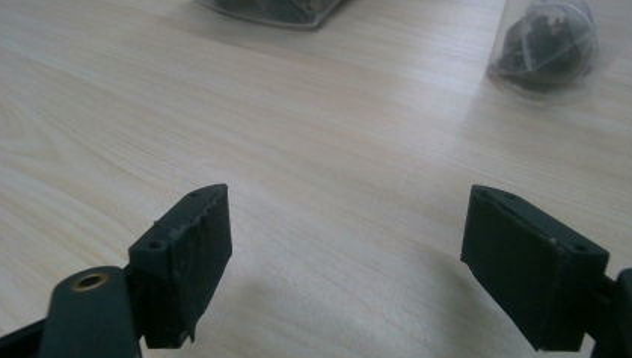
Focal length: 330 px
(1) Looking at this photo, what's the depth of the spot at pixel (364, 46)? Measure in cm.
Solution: 19.9 centimeters
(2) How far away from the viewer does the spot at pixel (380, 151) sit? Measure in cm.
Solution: 14.4 centimeters
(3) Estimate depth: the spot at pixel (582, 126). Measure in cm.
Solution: 14.8 centimeters
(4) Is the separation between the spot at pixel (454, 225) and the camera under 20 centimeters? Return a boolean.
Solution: true
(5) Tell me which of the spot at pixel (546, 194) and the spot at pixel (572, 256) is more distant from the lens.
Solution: the spot at pixel (546, 194)
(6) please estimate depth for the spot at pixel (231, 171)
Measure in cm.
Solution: 14.2 centimeters
